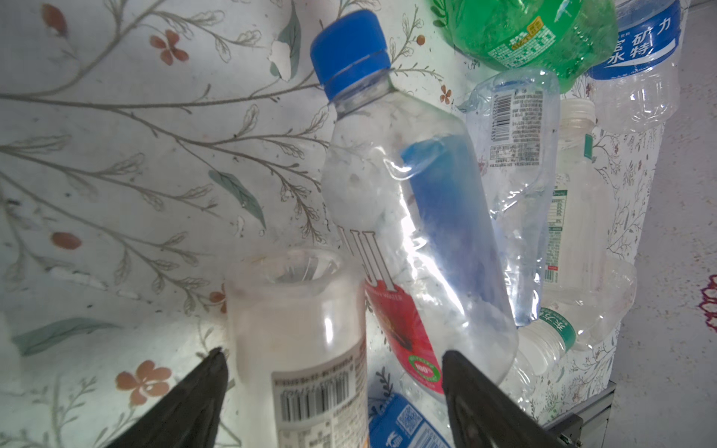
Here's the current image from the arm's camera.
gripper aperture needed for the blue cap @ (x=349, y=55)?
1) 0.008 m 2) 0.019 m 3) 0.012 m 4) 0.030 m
4)
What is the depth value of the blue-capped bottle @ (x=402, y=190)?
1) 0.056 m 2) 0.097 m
2)
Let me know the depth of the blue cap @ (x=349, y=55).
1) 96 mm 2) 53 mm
1)
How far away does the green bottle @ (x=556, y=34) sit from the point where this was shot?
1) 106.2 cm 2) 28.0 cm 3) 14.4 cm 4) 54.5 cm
3)
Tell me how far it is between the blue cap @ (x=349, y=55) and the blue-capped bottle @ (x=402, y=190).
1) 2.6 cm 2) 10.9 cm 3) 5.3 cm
3)
